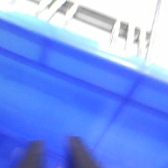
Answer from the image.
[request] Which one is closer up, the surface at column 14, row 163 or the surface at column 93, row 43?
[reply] the surface at column 93, row 43
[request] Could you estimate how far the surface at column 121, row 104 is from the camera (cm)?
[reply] 22.4cm
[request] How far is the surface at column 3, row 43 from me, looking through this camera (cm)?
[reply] 21.4cm
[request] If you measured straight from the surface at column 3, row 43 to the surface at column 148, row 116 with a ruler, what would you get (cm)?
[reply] 11.9cm
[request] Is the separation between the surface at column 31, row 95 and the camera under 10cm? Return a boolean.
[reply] false
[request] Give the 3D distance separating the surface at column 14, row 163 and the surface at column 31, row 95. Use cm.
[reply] 9.3cm
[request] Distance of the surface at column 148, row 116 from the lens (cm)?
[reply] 22.4cm
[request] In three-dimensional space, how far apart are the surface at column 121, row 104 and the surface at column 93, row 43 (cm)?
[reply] 5.2cm
